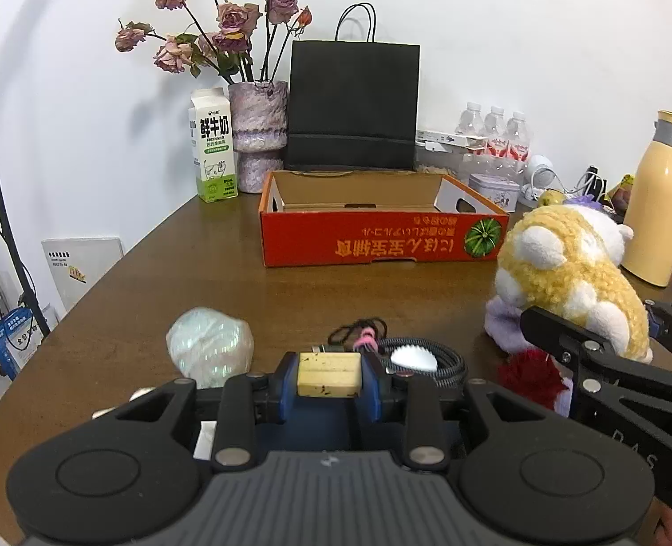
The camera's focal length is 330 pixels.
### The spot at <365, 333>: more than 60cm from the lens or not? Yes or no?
no

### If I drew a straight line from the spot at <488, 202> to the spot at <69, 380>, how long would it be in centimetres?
56.6cm

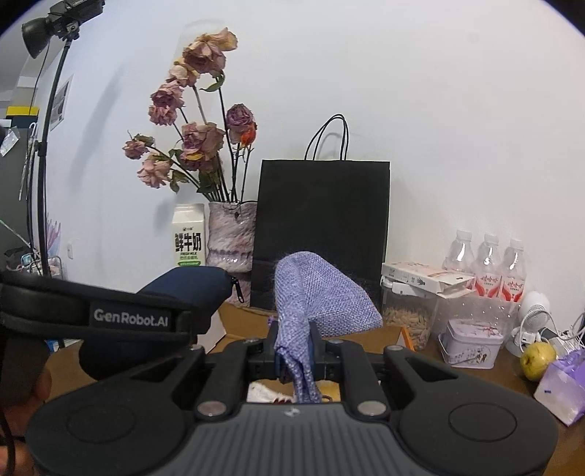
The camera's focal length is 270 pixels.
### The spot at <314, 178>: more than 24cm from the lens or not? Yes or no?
yes

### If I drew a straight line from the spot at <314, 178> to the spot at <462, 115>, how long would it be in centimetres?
34.7cm

